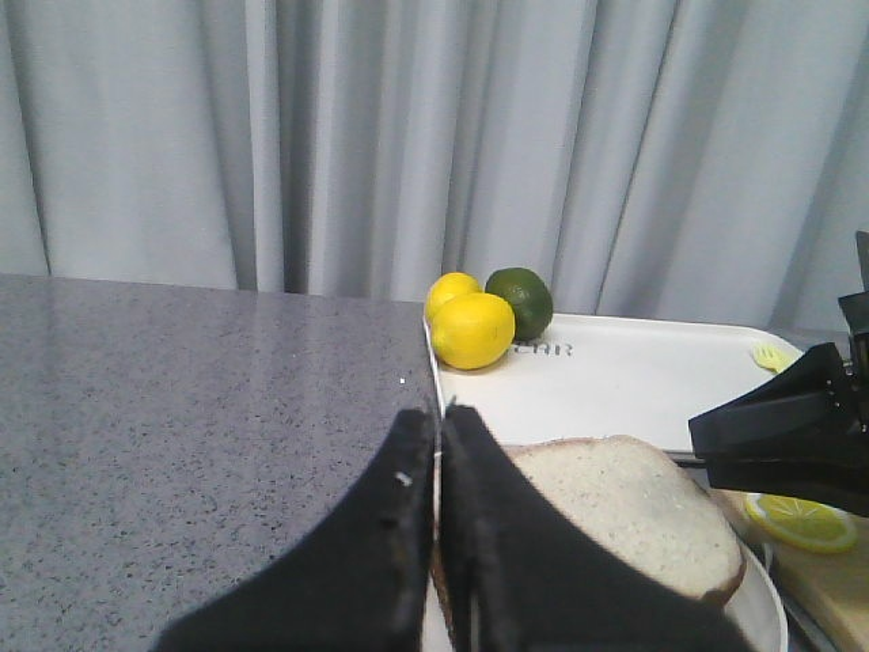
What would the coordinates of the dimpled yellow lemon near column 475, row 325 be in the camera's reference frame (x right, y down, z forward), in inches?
[1.3, 1.0, 21.5]
